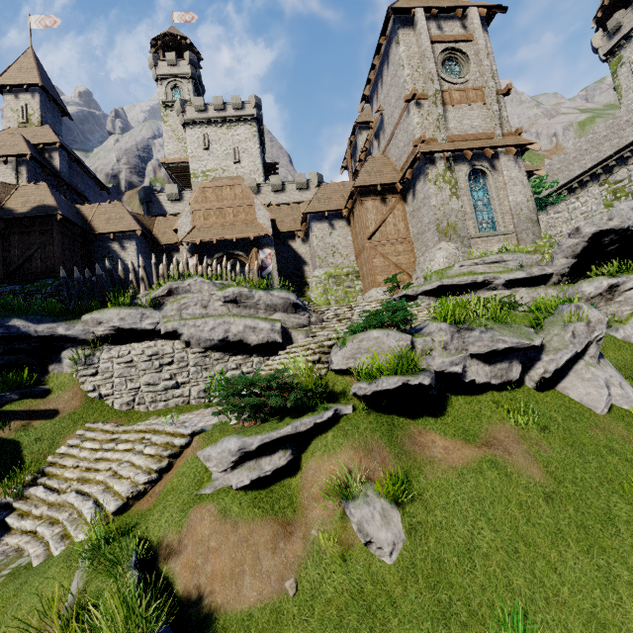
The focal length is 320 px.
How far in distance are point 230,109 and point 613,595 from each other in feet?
178

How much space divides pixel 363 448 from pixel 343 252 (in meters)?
17.6

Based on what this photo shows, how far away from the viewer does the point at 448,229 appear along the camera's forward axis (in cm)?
1725

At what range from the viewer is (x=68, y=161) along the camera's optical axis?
26.2 metres

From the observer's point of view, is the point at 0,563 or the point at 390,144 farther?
the point at 390,144

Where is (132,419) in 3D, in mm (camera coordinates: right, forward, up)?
(-6680, 11461, -3743)

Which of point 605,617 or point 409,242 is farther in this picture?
point 409,242

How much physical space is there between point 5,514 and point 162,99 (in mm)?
55713

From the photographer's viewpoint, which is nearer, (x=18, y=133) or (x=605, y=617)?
(x=605, y=617)

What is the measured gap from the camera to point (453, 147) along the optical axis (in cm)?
1752

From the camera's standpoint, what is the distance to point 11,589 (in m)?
5.54

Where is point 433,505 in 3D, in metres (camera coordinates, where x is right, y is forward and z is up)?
(2.27, 6.13, -3.67)

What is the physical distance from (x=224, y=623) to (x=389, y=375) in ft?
16.8

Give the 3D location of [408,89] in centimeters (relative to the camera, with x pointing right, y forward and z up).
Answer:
(539, 1844, 1322)

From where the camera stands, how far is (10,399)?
36.2 feet

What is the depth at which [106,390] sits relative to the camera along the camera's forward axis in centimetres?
1196

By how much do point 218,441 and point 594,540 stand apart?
24.2 ft

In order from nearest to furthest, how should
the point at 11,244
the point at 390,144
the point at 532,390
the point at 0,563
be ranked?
the point at 0,563
the point at 532,390
the point at 11,244
the point at 390,144

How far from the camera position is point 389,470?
6.04 meters

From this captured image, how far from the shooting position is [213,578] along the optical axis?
546cm

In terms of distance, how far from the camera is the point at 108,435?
10102 millimetres

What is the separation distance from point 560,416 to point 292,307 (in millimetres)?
10289

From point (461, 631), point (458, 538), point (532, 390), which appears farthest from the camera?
point (532, 390)
